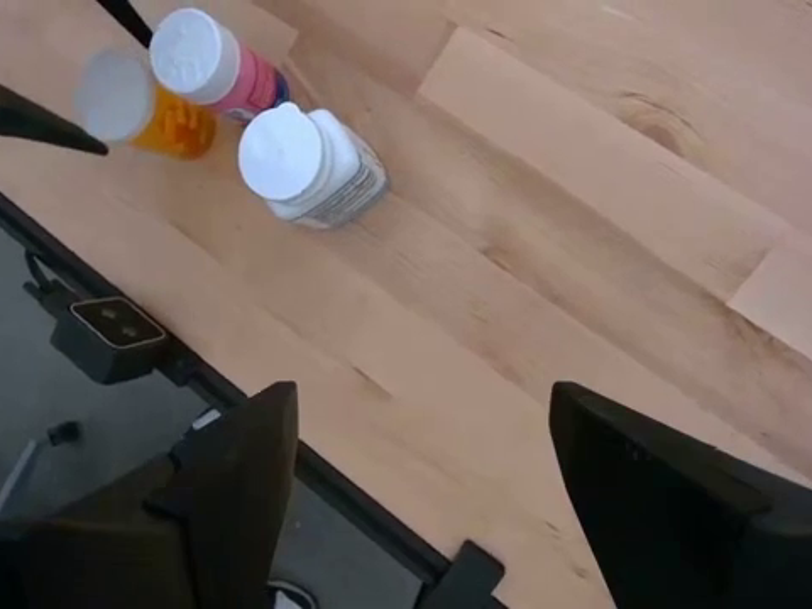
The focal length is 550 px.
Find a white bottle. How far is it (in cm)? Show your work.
Pixel: (312, 170)
Edges: (268, 204), (348, 129)
Apparent size = sqrt((348 - 268)^2 + (204 - 129)^2) = 110 px
True size: about 5.0 cm
Depth = focal length * true size / apparent size = 550 * 5.0 / 110 = 25.0 cm
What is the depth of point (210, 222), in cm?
33.9
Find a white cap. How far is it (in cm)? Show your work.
Pixel: (283, 154)
Edges: (249, 186), (313, 121)
Apparent size = sqrt((313 - 249)^2 + (186 - 121)^2) = 91 px
True size: about 3.9 cm
Depth = focal length * true size / apparent size = 550 * 3.9 / 91 = 23.6 cm
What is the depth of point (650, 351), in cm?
27.5
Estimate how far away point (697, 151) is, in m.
0.264
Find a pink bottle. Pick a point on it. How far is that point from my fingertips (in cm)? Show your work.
Where the fingertips would meet: pixel (432, 403), depth: about 10.9 cm
Pink bottle: pixel (210, 70), depth: about 24.7 cm
Forward = object depth - fingertip depth = 24.7 - 10.9 = 13.8 cm
Right of the fingertips: about -8.6 cm
Down from the fingertips: about -12.6 cm
Distance = sqrt(forward^2 + right^2 + down^2) = sqrt(13.8^2 + (-8.6)^2 + (-12.6)^2) = 20.6 cm
